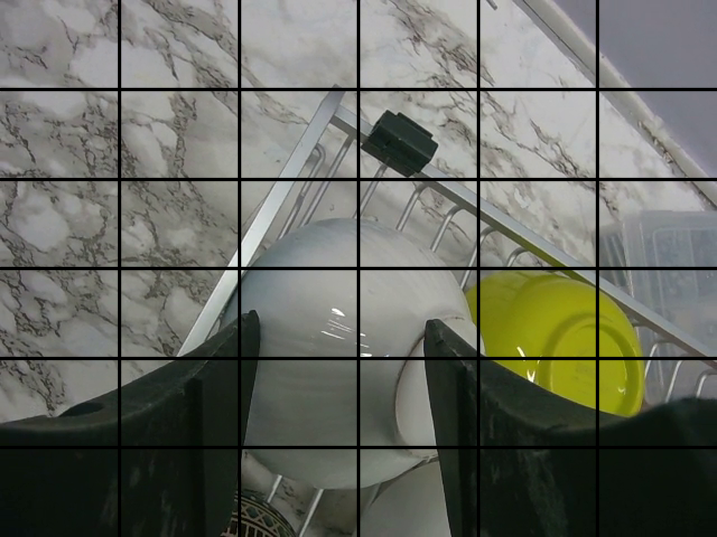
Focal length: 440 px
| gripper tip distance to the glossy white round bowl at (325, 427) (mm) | 34 |
